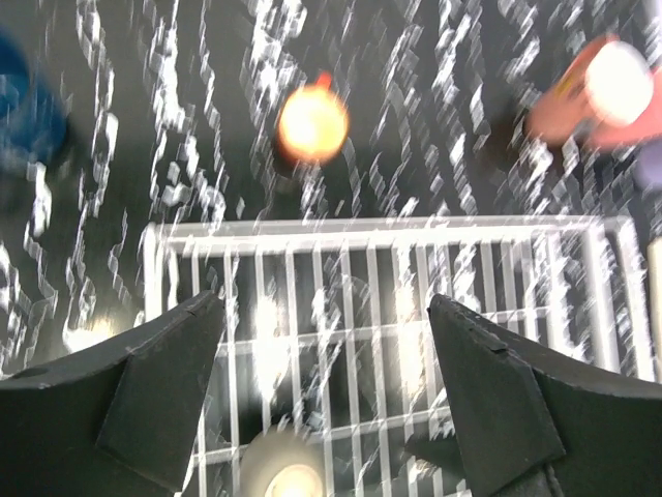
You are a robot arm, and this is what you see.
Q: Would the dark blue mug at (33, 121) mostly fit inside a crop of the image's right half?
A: no
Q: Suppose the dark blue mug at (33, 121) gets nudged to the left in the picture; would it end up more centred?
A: no
